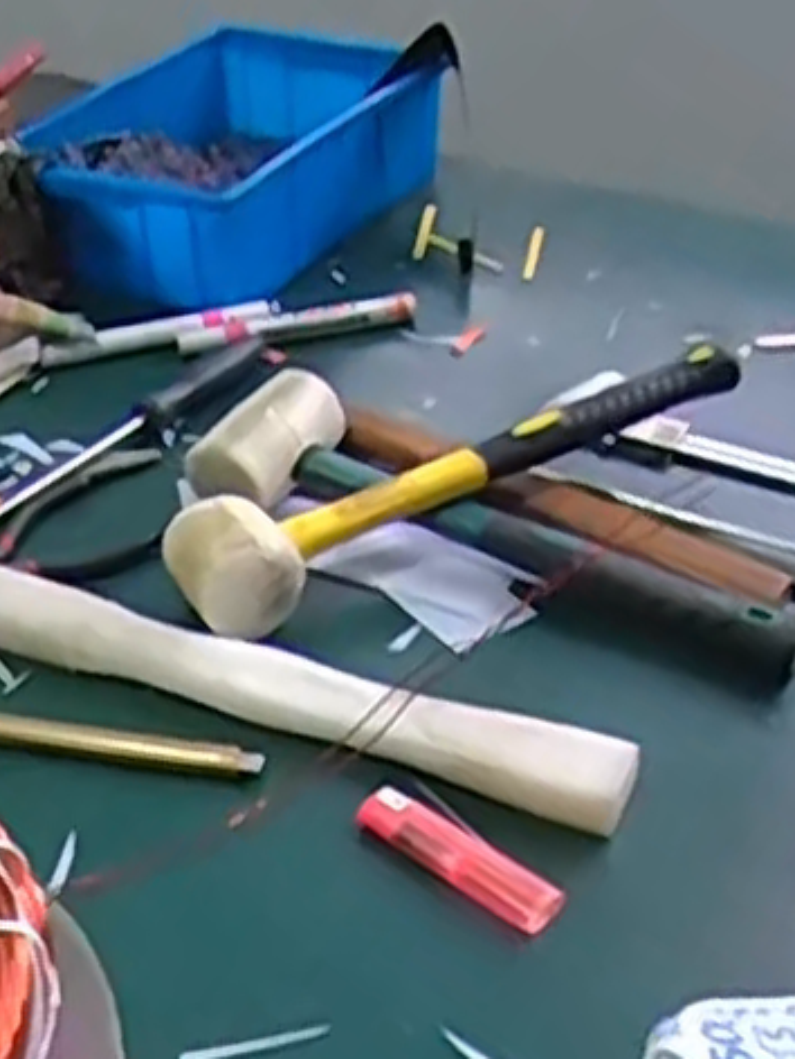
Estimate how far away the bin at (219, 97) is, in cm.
98.0
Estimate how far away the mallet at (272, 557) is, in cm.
66.5
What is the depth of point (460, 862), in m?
0.51
